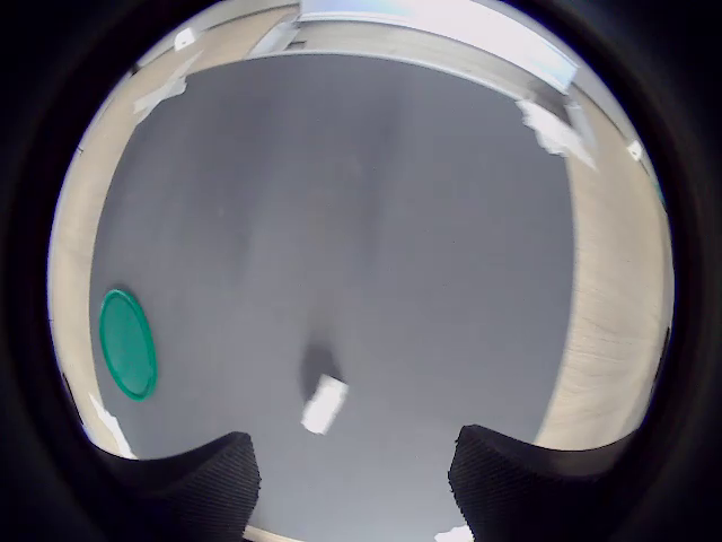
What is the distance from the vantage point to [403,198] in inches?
6.54

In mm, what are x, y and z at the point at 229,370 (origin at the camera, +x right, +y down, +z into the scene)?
(-76, 51, 157)

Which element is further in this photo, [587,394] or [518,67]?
[518,67]

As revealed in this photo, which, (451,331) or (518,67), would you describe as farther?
(518,67)

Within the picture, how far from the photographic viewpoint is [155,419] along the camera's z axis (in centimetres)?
15.3

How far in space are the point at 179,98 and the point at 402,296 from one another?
0.811 feet

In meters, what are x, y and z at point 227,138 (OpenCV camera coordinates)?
(-0.089, -0.092, 0.166)

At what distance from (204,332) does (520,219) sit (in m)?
0.197

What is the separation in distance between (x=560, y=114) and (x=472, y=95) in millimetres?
138

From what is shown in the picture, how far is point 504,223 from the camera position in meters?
0.167

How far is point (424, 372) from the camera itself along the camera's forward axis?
160 mm

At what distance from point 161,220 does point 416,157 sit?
166 mm

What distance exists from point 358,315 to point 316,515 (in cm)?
15.4

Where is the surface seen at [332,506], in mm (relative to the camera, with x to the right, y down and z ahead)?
(-22, 153, 153)

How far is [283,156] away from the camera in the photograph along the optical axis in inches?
6.53

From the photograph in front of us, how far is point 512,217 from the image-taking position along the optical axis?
0.550 ft

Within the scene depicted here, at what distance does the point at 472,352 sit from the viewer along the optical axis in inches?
6.36

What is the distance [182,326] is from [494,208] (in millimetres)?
198

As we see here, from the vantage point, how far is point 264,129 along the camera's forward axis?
16.7cm

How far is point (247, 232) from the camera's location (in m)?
0.162
